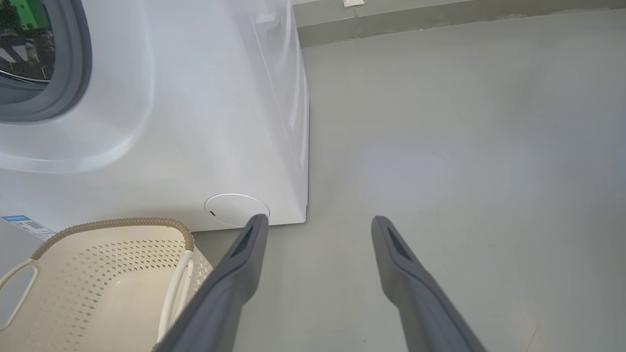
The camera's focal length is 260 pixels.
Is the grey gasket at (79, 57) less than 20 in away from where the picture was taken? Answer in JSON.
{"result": true}
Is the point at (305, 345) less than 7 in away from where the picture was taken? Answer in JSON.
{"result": false}
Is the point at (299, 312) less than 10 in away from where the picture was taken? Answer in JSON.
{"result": false}
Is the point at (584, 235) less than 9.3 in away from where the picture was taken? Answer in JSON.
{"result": false}
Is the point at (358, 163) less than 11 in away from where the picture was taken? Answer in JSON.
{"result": false}
